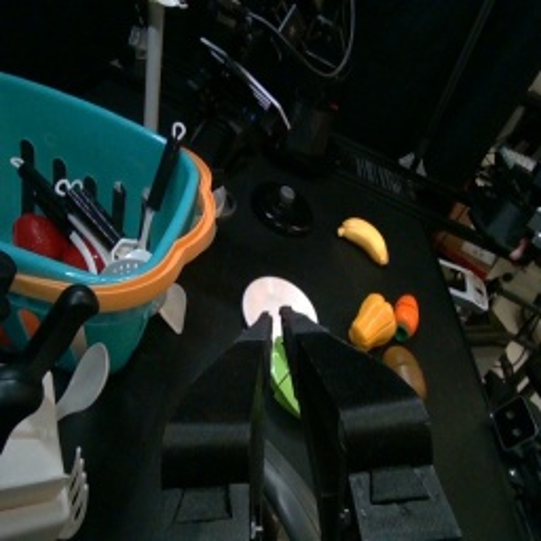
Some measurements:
distance from camera to the spot at pixel (233, 100)?
(A) 39.8 cm (B) 80.5 cm (C) 19.7 cm
-> (A)
